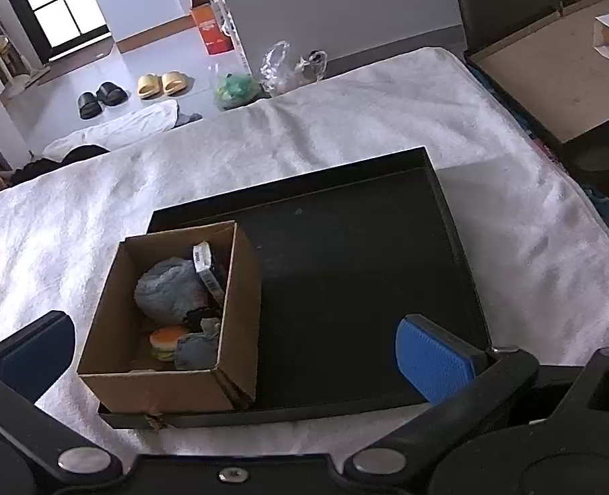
Which of the point at [514, 104] and the box at [173, 324] is the camera farther from?
Answer: That would be the point at [514, 104].
